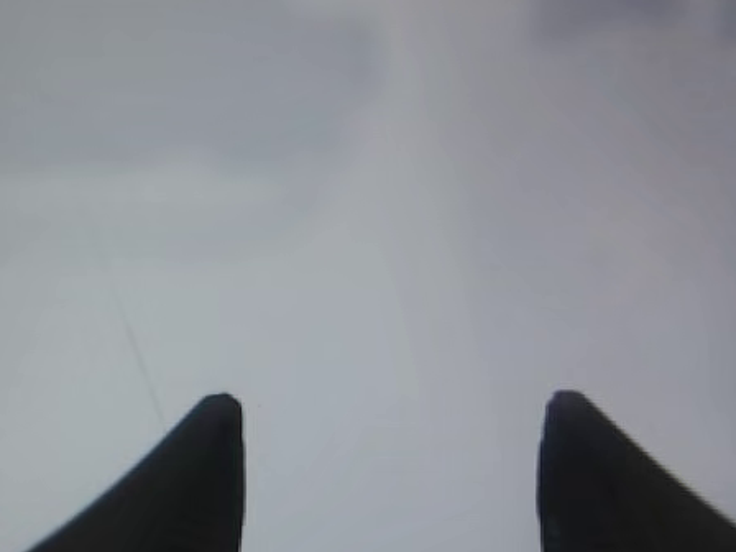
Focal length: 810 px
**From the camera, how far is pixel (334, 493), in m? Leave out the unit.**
0.272

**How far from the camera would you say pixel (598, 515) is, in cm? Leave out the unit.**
9.4

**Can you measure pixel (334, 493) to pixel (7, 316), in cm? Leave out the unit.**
11.9

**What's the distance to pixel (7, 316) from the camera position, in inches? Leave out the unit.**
10.2

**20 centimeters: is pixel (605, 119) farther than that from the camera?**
yes

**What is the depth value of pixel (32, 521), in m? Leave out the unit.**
0.275

